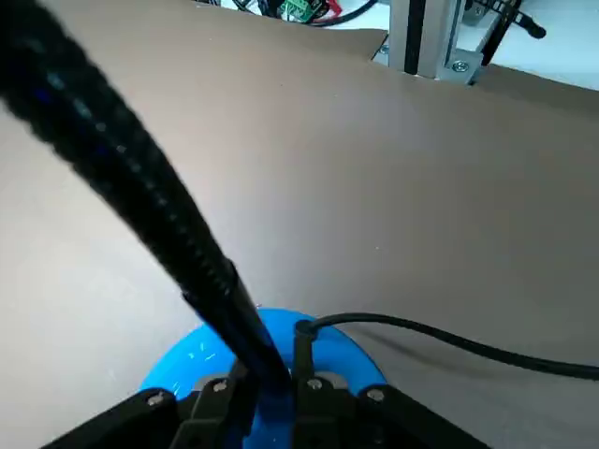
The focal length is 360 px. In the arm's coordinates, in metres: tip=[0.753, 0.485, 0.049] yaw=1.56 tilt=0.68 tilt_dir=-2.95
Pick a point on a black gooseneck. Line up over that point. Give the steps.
Black gooseneck: at (122, 178)
Going straight down, the gripper lands at: (280, 352)
Error right in the picture ≈ 0.007 m, ignoring height (the point only appears left of the landing spot because of the viewpoint)
Error up in the picture ≈ -0.005 m, ignoring height (the point only appears above the landing spot because of the viewpoint)
Picture right, in the arm's axes = (cos(yaw), sin(yaw)) = (cos(1.56), sin(1.56)) = (0.011, 1.000)
Picture up, in the arm's axes = (-sin(yaw), cos(yaw)) = (-1.000, 0.011)
Move = error right · picture right + error up · picture up = 0.007 · (0.011, 1.000) + (-0.005) · (-1.000, 0.011) = (0.005, 0.007) m
Target = tip + move = (0.753, 0.485) + (0.005, 0.007) = (0.758, 0.492) m
Distance to move = √(0.005² + 0.007²) = 0.009 m
Already lined up (within 0.02 m)? 0.009 < 0.02, so yes
